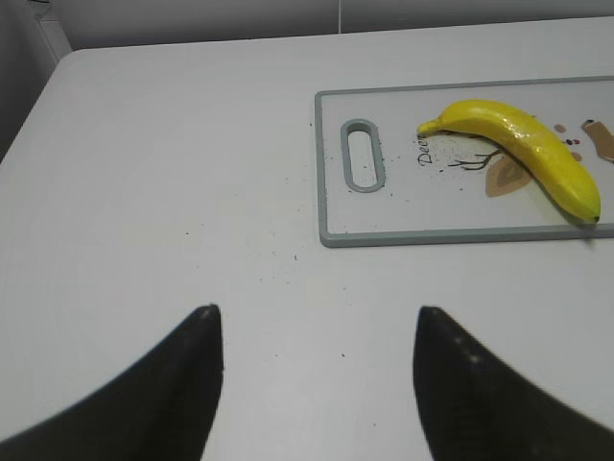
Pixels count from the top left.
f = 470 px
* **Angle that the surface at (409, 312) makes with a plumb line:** 90 deg
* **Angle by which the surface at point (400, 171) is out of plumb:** 89 deg
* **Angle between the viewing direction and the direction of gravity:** 38 deg
